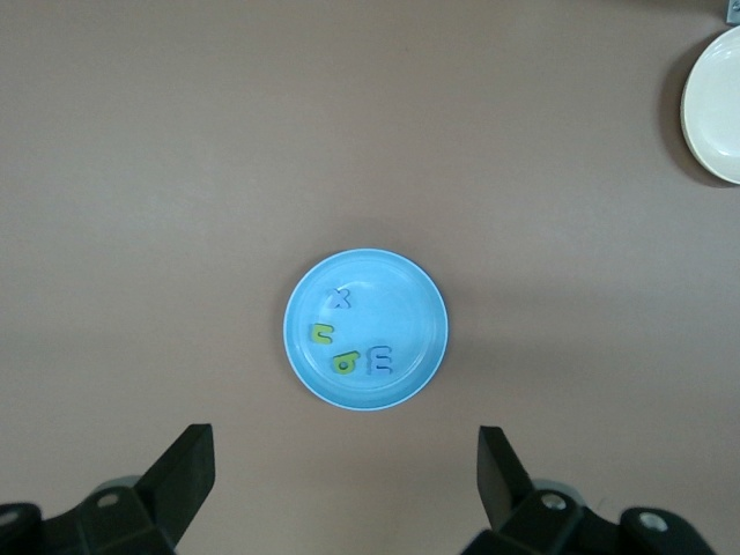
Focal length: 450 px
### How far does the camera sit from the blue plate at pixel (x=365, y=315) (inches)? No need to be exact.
22 in

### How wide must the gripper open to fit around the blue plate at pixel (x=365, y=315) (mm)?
199 mm

